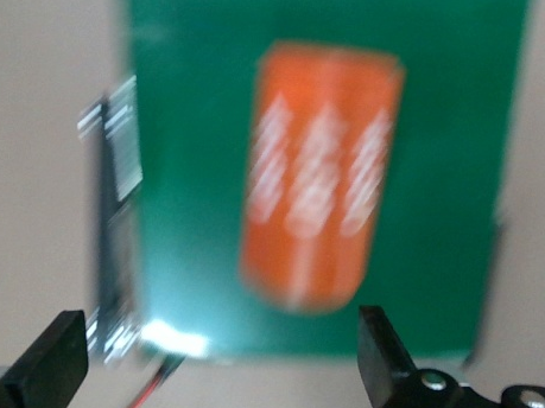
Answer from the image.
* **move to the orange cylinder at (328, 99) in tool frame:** right: 3.4 cm; up: 7.8 cm; back: 1.3 cm
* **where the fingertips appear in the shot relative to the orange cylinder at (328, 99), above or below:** below
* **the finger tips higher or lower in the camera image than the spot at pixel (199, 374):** higher
